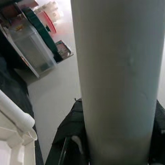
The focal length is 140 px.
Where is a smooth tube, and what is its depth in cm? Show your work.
Pixel: (119, 78)
Edges: (80, 82), (158, 82)
Size in the image = 158 - 80 = 78 px
Actual size ≈ 3.2 cm
Depth = focal length · actual size / size in the image = 140 · 3.2 / 78 = 5.7 cm
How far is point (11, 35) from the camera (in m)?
0.754
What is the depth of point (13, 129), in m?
0.413
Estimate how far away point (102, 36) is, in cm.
5.1
